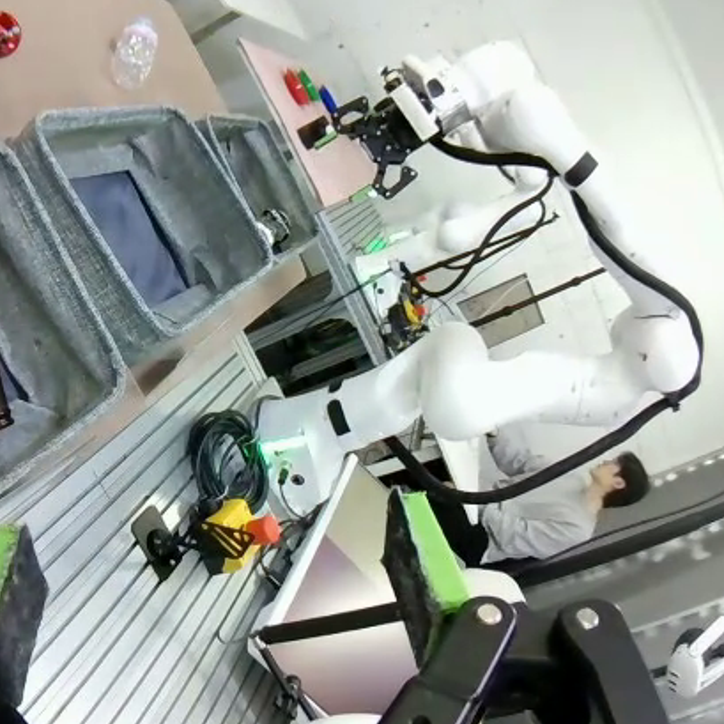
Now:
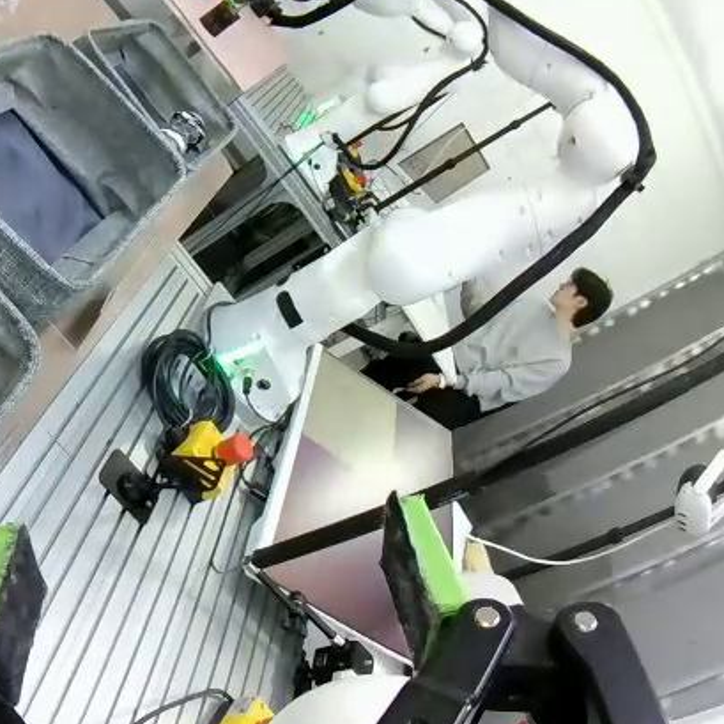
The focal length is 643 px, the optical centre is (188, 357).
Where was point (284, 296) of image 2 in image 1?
[334, 404]
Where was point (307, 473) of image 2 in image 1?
[323, 570]
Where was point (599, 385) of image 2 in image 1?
hidden
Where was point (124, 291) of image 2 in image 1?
[196, 357]
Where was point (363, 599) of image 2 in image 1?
[354, 695]
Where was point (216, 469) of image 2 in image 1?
[244, 542]
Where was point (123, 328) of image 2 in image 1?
[181, 395]
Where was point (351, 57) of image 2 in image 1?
[431, 192]
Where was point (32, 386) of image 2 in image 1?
[101, 418]
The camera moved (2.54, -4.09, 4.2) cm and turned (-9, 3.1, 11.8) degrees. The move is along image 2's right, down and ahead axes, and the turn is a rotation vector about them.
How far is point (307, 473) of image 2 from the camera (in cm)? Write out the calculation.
Match in image 1: (323, 570)
Lens distortion: too large to triangulate
Depth by eye ≈ 98.4 cm
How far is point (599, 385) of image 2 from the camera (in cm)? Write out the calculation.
Match in image 1: hidden, so can't triangulate
Depth by eye ≈ 313.3 cm
